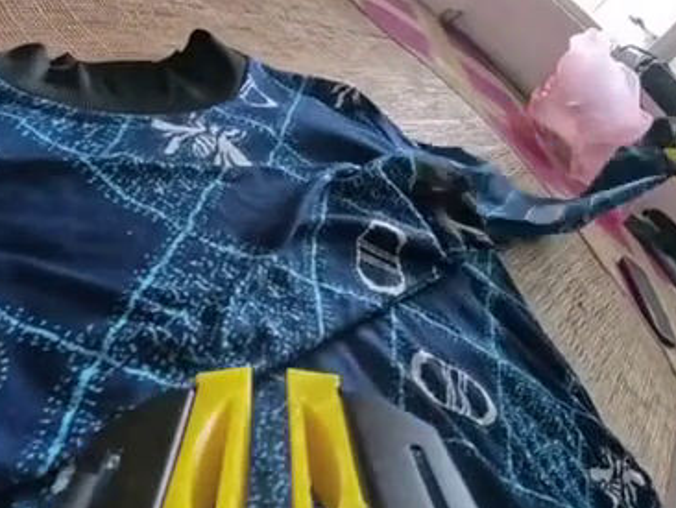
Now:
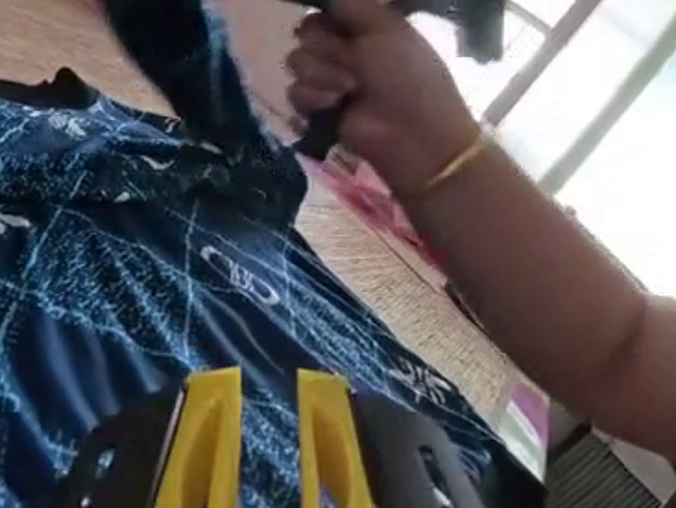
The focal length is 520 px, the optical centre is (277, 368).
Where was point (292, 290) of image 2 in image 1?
[504, 380]
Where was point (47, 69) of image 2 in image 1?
[172, 18]
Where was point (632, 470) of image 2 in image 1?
out of view
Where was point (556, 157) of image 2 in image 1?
out of view
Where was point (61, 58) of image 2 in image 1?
out of view
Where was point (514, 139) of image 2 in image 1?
out of view
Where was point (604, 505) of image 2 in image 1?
out of view
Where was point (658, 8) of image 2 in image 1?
out of view
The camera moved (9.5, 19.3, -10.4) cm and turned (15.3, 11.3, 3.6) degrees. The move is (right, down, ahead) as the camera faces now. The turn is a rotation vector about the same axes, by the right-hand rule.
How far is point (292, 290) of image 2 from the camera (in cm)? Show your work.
Same point in image 1: (504, 380)
Lens distortion: too large to triangulate
Depth by eye ≈ 53.0 cm
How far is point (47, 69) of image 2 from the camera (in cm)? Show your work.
Same point in image 1: (172, 18)
Lens distortion: too large to triangulate
Depth by eye ≈ 63.4 cm
